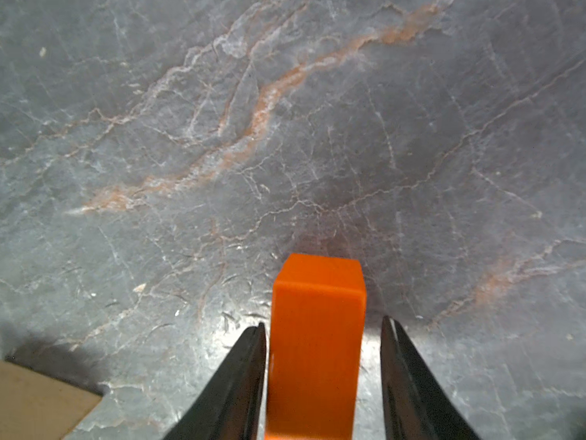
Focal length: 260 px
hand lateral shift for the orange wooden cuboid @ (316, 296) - left: 0.4 cm
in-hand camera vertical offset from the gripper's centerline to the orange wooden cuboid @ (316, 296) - up: 2.6 cm
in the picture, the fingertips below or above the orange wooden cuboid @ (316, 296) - below
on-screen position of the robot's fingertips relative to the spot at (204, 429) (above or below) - above
